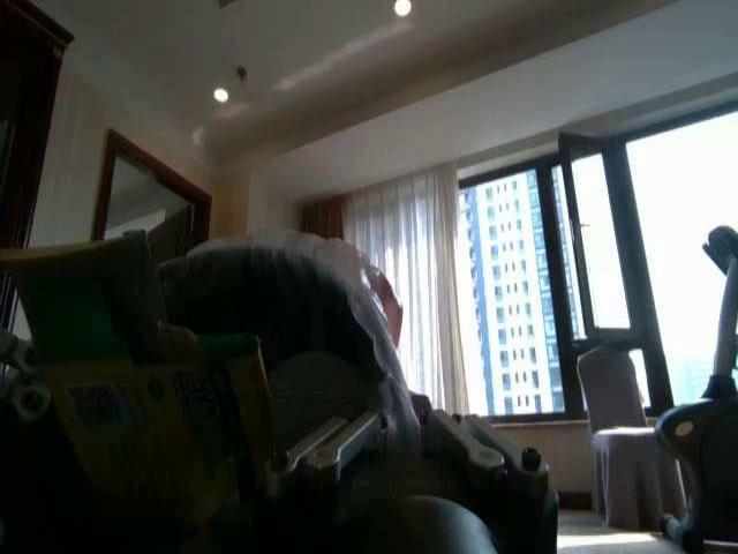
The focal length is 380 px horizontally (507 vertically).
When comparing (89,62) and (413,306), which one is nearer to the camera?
(89,62)

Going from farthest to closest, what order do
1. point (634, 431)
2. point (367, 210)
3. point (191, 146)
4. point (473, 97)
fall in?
point (367, 210) > point (191, 146) > point (473, 97) > point (634, 431)

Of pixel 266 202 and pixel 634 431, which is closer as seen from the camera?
pixel 634 431

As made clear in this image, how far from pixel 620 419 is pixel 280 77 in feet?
10.394

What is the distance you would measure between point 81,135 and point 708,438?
4063 mm

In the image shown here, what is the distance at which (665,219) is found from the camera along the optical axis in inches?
120.73

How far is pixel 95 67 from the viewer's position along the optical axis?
2687mm

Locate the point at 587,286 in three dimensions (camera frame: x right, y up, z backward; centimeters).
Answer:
(172.3, -0.6, -297.1)

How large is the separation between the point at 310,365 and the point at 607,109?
363.5 centimetres

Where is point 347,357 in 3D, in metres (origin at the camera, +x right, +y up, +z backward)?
(-0.013, -0.030, -0.209)

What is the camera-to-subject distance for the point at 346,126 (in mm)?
3056

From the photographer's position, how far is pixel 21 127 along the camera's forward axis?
2334mm

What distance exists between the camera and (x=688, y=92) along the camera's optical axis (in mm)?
2916

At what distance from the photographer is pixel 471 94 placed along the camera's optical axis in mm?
2775

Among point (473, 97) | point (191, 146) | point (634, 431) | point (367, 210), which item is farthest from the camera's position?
point (367, 210)

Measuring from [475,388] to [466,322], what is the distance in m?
0.438

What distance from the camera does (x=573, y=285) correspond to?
10.549 feet

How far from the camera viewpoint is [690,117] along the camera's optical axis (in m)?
3.102

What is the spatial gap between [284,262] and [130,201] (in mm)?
3824

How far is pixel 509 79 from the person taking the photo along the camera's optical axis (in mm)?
2672

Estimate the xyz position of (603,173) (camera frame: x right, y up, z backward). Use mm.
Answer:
(2062, 746, -3301)

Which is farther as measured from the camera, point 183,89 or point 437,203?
point 437,203

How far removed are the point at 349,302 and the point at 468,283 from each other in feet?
11.181
